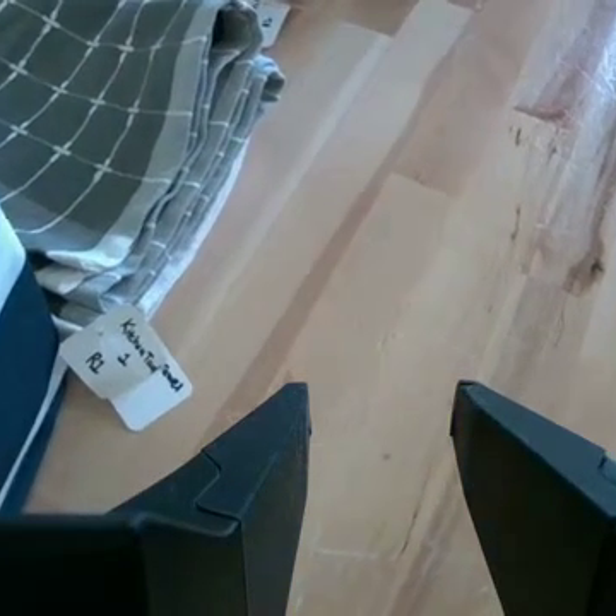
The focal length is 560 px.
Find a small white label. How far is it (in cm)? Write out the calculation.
Location: (117, 356)
Opposite edges: (92, 322), (160, 414)
Apparent span = √((160 − 92)² + (414 − 322)²) = 114 px
Real span ≈ 5.4 cm
Depth = focal length × real span / apparent span = 560 × 5.4 / 114 = 26.5 cm
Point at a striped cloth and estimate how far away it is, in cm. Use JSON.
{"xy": [91, 100], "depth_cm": 32.3}
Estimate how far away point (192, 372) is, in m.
0.271
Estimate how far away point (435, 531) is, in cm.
24.3
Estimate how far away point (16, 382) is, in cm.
20.5
